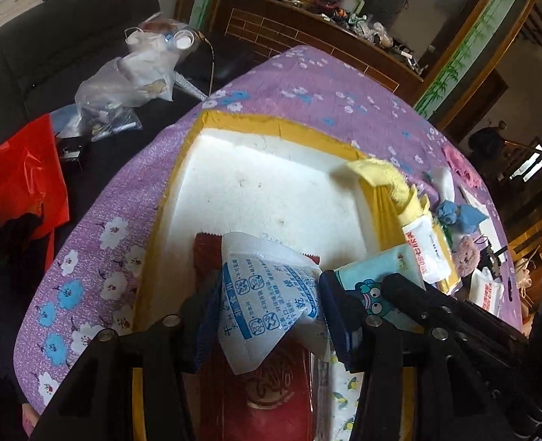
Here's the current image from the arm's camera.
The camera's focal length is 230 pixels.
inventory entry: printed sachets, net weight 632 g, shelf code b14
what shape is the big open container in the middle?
rectangular
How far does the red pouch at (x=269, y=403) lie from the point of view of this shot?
About 92 millimeters.
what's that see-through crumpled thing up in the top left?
a clear plastic bag
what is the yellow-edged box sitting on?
it's sitting on a purple cloth with a flower pattern.
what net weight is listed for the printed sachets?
the listed net weight is 632 g.
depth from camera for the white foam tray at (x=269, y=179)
About 198 millimeters.
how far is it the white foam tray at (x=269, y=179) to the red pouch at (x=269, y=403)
About 166 millimeters.
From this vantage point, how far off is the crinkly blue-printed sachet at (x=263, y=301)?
About 96 millimeters.
